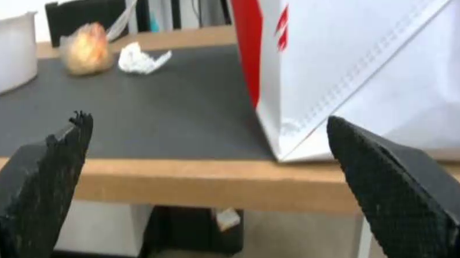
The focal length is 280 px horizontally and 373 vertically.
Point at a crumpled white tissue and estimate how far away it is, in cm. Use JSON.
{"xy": [142, 58], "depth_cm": 49.5}
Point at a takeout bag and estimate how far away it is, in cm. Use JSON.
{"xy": [367, 32], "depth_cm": 19.2}
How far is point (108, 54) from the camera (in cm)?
52.9
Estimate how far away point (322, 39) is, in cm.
20.1
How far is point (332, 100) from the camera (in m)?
0.206
